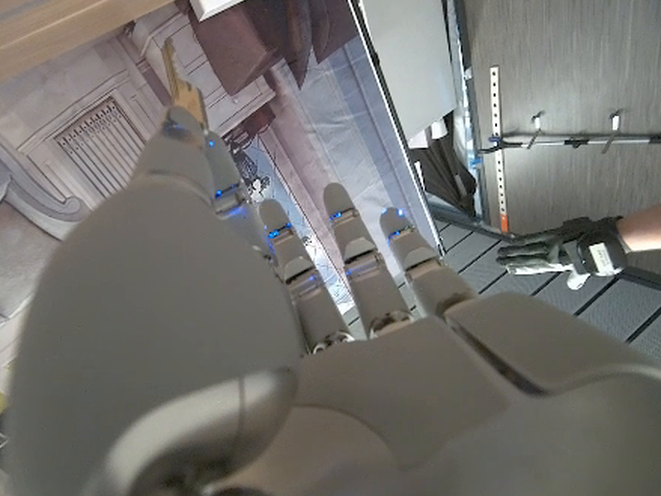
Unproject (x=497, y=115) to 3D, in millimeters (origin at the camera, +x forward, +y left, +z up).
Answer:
(2162, -975, 725)

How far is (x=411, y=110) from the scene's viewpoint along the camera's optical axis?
6.622 ft

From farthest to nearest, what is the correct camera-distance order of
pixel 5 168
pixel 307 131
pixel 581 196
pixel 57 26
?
1. pixel 581 196
2. pixel 307 131
3. pixel 5 168
4. pixel 57 26

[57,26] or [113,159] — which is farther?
[113,159]

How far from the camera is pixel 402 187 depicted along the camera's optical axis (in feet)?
3.53

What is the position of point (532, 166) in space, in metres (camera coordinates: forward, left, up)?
(2.172, -1.174, 0.441)

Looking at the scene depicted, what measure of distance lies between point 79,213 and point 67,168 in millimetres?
86

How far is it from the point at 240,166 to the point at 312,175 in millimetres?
199

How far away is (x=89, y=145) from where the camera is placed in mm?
627

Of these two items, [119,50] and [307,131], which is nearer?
[119,50]

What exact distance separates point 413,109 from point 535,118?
637mm

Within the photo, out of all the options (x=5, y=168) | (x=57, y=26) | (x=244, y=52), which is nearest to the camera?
(x=57, y=26)

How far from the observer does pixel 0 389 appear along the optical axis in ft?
2.08

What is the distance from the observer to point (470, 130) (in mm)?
2335

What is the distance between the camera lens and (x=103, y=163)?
0.65 m

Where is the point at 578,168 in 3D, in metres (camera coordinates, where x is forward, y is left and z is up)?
(1.958, -1.284, 0.384)

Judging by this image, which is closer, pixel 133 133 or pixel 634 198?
pixel 133 133

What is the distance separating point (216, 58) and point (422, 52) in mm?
1562

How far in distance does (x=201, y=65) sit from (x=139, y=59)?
0.404 feet

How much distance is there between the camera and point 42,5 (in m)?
0.38

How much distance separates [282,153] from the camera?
0.84 m

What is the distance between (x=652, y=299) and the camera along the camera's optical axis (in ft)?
6.30

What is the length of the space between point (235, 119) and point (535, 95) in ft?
5.83
